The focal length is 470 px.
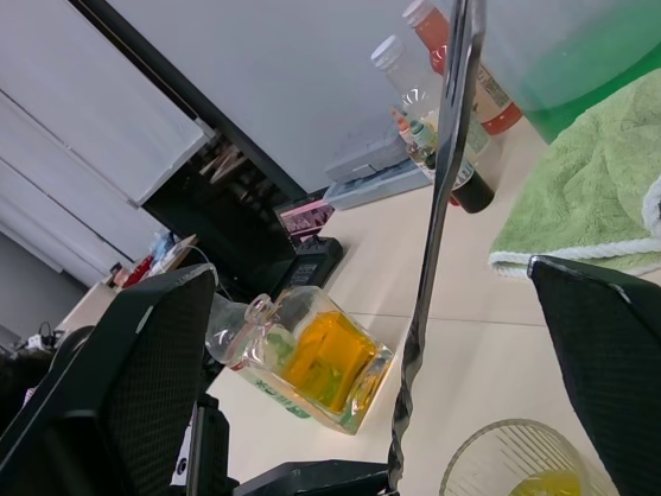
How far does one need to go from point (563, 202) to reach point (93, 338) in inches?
16.51

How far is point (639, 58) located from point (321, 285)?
46.7cm

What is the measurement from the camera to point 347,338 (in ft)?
1.433

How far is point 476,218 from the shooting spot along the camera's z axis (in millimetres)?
536

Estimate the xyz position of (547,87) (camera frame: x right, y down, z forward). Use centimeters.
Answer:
(21.4, -15.9, 45.3)

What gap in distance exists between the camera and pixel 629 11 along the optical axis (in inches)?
15.70

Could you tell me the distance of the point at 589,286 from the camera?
82 millimetres

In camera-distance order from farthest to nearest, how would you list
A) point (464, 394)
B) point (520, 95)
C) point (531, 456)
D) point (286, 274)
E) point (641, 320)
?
point (286, 274) → point (520, 95) → point (464, 394) → point (531, 456) → point (641, 320)

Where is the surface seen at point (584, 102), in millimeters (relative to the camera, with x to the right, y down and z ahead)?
(245, -140, 442)

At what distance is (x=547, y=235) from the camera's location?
403 mm

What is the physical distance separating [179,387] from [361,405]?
1.258 feet

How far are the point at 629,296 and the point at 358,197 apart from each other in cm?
72.3

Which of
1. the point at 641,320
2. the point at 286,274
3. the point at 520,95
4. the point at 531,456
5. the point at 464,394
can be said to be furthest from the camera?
the point at 286,274

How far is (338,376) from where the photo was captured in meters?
0.429

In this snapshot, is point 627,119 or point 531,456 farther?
point 627,119

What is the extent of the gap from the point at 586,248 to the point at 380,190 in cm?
41.6

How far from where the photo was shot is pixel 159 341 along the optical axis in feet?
0.232

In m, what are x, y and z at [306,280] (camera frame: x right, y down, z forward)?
(-0.035, 0.049, 0.691)

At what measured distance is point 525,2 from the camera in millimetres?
405

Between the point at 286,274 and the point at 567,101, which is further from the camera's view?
the point at 286,274

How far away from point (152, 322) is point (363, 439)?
1.282 feet

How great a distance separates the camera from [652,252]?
329mm

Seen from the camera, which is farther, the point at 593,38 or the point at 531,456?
the point at 593,38
